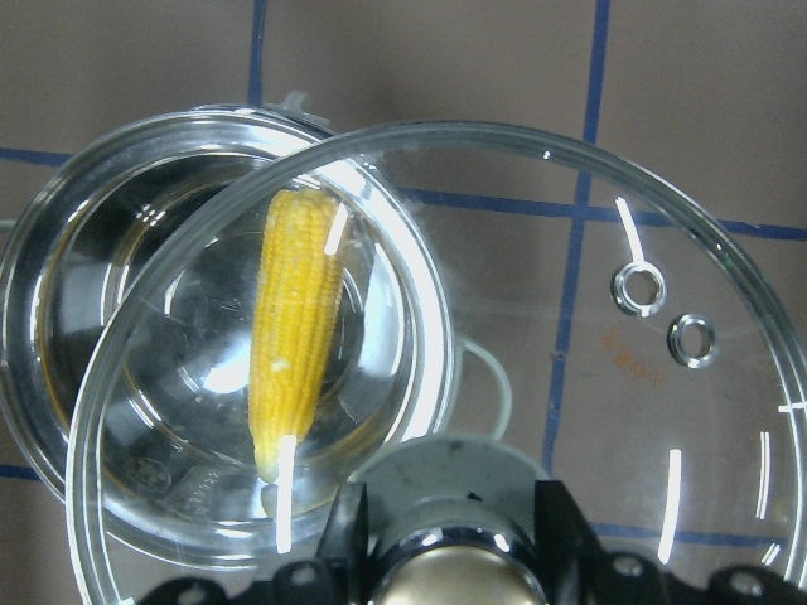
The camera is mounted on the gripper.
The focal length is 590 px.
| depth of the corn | 332 mm. |
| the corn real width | 45 mm. |
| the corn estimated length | 144 mm. |
